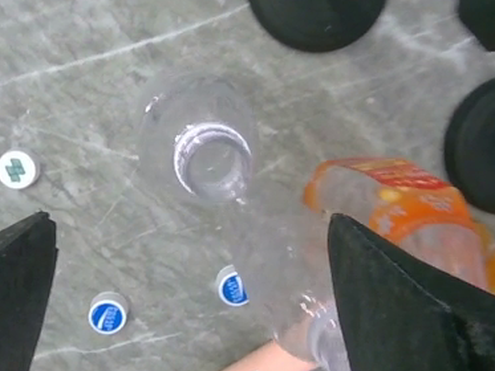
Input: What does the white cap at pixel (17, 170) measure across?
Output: The width of the white cap at pixel (17, 170) is 3.0 cm.
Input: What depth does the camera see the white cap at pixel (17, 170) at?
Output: Relative to the camera, the white cap at pixel (17, 170) sits at a depth of 38.7 cm.
